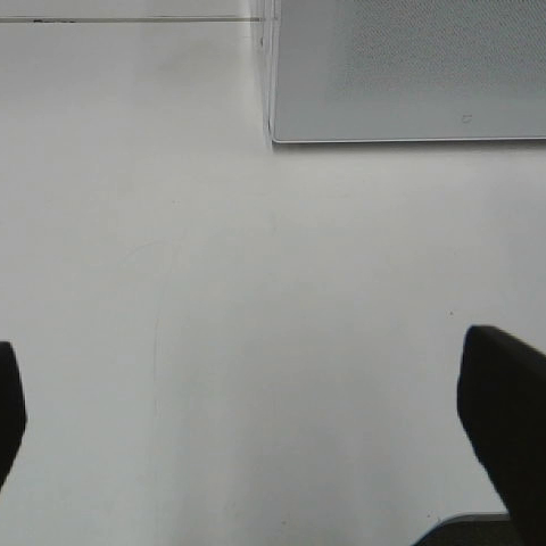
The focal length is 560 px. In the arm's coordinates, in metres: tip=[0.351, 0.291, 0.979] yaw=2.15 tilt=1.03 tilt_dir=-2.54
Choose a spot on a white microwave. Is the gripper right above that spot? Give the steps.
White microwave: pixel (360, 71)
Where the gripper would land: below the picture
Offset right in the picture ≈ 0.096 m
Offset up in the picture ≈ 0.363 m
Picture right, in the arm's axes = (cos(yaw), sin(yaw)) = (cos(2.15), sin(2.15)) = (-0.547, 0.837)
Picture up, in the arm's axes = (-sin(yaw), cos(yaw)) = (-0.837, -0.547)
Move = offset right * picture right + offset up * picture up = 0.096 * (-0.547, 0.837) + 0.363 * (-0.837, -0.547) = (-0.356, -0.118) m
Goal = tip + move = (0.351, 0.291) + (-0.356, -0.118) = (-0.005, 0.173) m
Distance to move = sqrt((-0.356)^2 + (-0.118)^2) = 0.375 m
Lined up (within 0.02 m)? 0.375 >= 0.02, so no
